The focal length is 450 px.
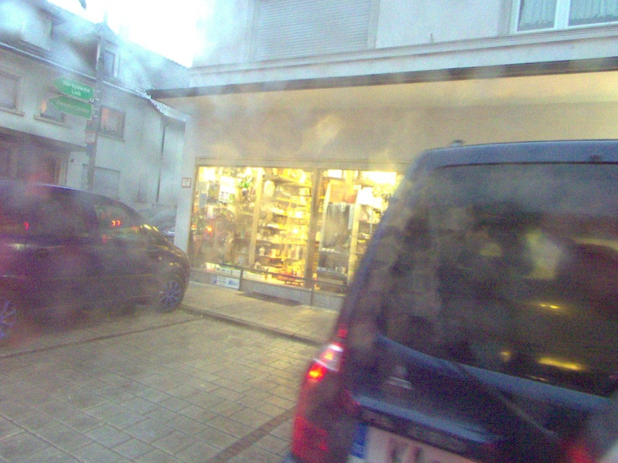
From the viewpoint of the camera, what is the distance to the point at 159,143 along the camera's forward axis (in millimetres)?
20893

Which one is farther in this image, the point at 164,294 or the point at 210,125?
the point at 210,125

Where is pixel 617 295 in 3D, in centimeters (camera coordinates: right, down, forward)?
(113, 23, 175)

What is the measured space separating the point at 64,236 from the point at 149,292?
1638 mm

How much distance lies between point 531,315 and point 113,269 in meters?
4.74

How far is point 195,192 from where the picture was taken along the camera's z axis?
376 inches

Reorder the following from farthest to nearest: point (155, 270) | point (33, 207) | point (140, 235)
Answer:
point (155, 270)
point (140, 235)
point (33, 207)

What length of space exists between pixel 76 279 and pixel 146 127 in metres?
18.3

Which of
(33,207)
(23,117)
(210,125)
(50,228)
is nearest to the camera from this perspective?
(33,207)

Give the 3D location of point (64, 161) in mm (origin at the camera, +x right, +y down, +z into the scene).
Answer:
(-10416, -2870, 18298)

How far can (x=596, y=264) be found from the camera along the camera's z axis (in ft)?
5.49

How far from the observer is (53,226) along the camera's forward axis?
4796 mm

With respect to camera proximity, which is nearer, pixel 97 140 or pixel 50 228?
pixel 50 228

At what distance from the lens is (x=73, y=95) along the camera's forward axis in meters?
7.11

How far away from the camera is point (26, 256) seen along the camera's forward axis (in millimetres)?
4156

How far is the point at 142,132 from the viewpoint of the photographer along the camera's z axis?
21547mm

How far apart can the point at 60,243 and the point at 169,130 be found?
59.1ft

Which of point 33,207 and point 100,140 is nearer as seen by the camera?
point 33,207

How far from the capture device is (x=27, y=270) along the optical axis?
165 inches

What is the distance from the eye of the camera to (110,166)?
66.3ft

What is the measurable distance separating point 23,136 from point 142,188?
6.20 meters

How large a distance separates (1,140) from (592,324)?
64.2 feet

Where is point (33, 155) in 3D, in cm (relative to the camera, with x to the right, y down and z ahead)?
(-1111, -293, 1723)
